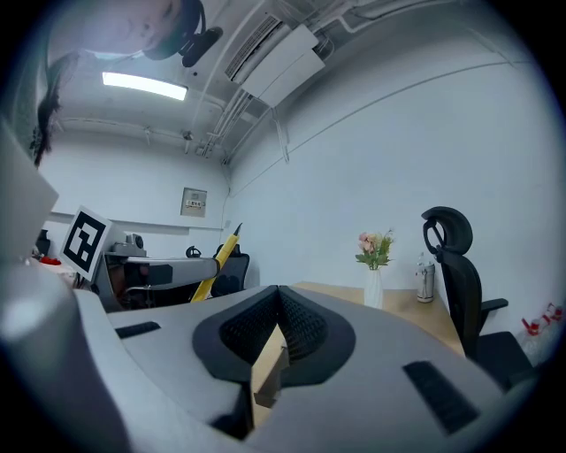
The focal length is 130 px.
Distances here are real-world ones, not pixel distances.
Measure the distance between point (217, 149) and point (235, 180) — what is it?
807mm

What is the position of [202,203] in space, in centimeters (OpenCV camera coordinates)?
(-155.7, -37.2, 242.3)

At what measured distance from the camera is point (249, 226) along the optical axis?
77.96 inches

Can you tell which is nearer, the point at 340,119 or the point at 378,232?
the point at 378,232

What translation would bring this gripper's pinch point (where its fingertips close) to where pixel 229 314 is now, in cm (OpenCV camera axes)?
(-2.1, -0.3, -4.6)

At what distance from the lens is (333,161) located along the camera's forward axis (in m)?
1.05

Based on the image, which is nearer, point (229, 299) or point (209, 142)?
point (229, 299)

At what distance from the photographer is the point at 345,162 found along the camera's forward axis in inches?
38.03

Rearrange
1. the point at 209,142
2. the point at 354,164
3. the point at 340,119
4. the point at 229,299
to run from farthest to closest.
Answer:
1. the point at 209,142
2. the point at 340,119
3. the point at 354,164
4. the point at 229,299

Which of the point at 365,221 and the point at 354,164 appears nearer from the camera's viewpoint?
the point at 365,221

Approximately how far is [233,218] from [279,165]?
1.39 meters

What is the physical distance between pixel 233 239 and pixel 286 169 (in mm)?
1459

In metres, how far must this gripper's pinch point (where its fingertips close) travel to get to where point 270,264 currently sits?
1.53

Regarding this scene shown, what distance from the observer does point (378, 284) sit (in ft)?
1.30

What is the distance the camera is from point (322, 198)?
44.03 inches

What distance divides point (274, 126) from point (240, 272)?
2089 millimetres

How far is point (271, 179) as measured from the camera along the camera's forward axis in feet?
5.50

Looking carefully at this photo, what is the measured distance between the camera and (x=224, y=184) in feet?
9.08

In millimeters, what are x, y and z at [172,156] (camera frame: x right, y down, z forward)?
(-2184, -1313, 2067)

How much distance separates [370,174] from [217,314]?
108.5 cm

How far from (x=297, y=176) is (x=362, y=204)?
729 mm

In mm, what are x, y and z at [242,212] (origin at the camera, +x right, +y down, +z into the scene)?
(-647, -151, 2190)

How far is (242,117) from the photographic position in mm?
1856

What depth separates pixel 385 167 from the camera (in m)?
0.74

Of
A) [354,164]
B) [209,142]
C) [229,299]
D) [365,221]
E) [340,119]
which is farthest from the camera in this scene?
[209,142]

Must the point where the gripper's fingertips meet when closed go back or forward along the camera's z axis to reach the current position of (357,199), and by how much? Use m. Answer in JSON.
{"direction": "forward", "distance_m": 0.781}

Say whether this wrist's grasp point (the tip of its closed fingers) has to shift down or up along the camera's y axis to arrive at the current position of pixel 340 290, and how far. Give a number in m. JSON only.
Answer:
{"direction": "down", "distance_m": 0.432}
